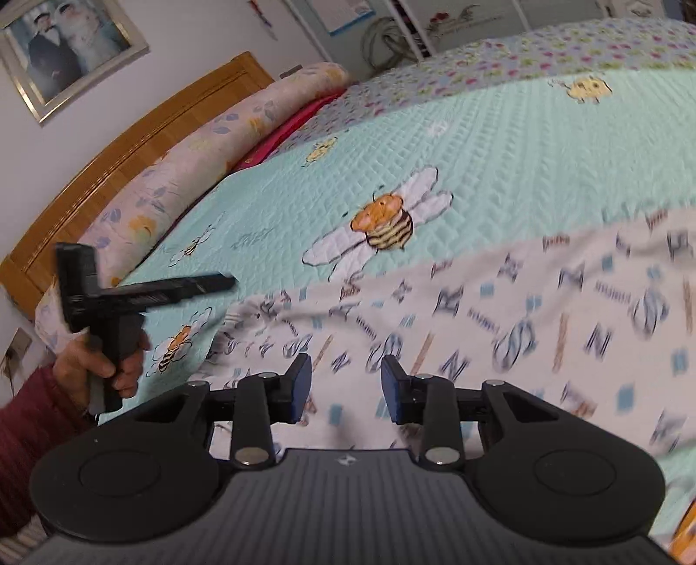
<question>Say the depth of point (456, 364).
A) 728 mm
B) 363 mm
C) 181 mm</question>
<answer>C)</answer>
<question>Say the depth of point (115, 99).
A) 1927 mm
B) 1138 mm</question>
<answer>B)</answer>
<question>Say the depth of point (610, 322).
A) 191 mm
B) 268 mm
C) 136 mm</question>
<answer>C)</answer>
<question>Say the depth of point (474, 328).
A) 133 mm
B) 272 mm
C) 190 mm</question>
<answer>C)</answer>
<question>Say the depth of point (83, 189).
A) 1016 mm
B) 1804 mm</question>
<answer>A)</answer>
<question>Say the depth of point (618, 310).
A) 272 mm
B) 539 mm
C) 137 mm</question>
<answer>C)</answer>
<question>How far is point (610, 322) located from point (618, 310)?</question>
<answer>10 mm</answer>
